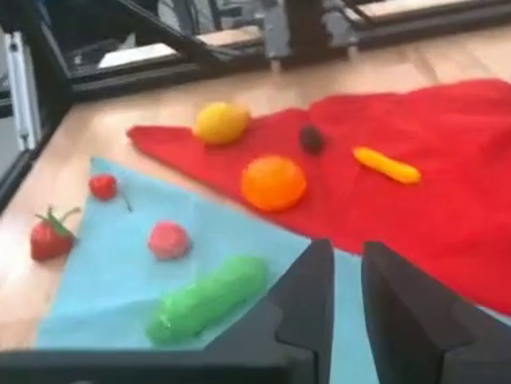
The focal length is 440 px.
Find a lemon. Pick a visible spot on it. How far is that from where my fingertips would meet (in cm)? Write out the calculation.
Where the fingertips would meet: pixel (351, 265), depth ≈ 10.9 cm
Lemon: pixel (222, 118), depth ≈ 45.6 cm
Ahead = object depth - fingertip depth = 45.6 - 10.9 = 34.7 cm
Right of the fingertips ≈ -10.1 cm
Down from the fingertips ≈ -9.3 cm
Total distance = sqrt(ahead^2 + right^2 + down^2) = sqrt(34.7^2 + (-10.1)^2 + (-9.3)^2) = 37.3 cm
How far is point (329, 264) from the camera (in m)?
0.09
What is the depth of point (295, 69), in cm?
60.0
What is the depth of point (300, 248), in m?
0.34
